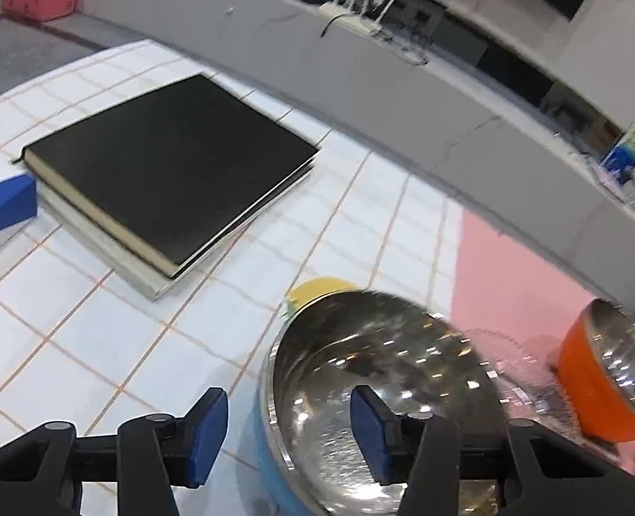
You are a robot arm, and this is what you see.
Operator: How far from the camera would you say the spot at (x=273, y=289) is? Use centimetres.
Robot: roughly 29.2 cm
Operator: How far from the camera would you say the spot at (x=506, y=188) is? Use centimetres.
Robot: roughly 139.2 cm
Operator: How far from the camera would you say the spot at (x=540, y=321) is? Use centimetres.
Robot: roughly 40.1 cm
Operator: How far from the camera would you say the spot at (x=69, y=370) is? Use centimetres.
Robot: roughly 19.9 cm
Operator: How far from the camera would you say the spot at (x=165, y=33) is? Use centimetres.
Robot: roughly 136.7 cm
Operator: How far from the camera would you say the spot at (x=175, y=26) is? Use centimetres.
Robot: roughly 134.5 cm
